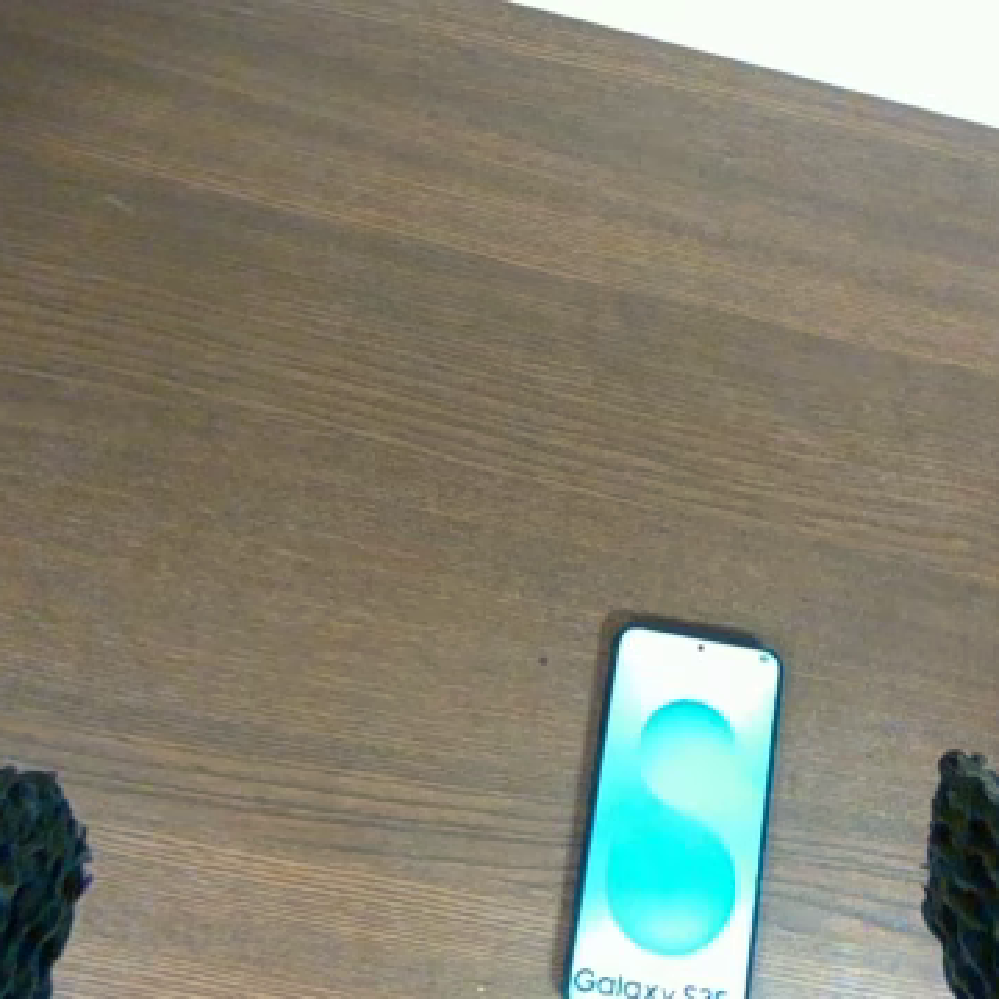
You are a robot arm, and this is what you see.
How far is the phone located at (689, 725) displaced sideways from the gripper fingers, in inches? A rough figure will do. Return JSON. Positive means right.
=> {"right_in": 3}
Estimate how far from the lens the phone located at (689, 725) is. Use inches. A rough figure will do. Return JSON.
=> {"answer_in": 15}
